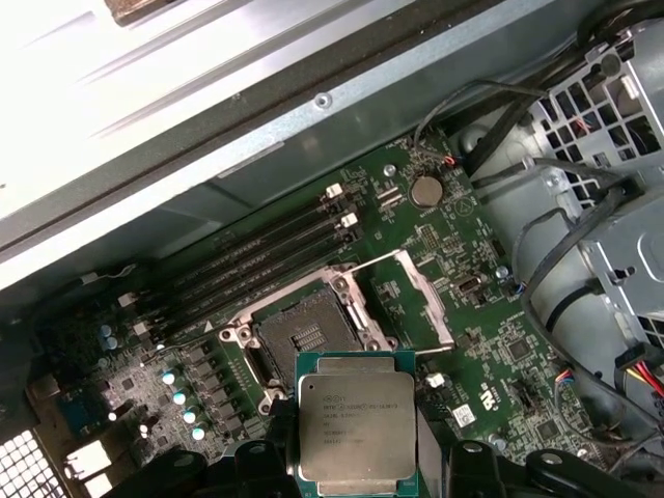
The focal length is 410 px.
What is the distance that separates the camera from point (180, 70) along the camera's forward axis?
0.959 ft

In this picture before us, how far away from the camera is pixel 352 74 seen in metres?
0.122

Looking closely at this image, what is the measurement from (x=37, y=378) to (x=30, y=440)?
35mm

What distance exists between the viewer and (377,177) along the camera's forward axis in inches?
10.71

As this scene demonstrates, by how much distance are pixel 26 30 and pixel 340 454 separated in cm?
35.0

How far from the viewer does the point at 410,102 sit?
0.659 ft

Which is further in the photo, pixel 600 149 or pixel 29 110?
pixel 29 110

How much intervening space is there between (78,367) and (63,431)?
0.039m

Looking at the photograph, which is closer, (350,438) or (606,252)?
(350,438)

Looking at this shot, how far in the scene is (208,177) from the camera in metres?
0.125

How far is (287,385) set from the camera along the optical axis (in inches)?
10.65

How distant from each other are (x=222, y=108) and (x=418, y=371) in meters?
0.208

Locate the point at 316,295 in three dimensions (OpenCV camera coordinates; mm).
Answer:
(-10, 27, 270)

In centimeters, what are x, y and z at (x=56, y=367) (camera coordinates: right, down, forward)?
(-17.4, 7.1, 25.6)

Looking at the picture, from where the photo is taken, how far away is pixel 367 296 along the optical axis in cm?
27.3

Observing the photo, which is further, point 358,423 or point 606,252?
point 606,252

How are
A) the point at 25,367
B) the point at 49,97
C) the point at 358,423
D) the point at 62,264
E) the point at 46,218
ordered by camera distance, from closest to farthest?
the point at 46,218, the point at 358,423, the point at 62,264, the point at 25,367, the point at 49,97

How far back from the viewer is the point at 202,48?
292mm

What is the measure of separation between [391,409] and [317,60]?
4.57 inches

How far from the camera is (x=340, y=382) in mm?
145

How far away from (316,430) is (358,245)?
0.488 feet

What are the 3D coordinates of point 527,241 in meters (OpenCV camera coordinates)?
(0.137, -0.009, 0.286)

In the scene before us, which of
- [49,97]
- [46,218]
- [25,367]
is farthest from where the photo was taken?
[49,97]
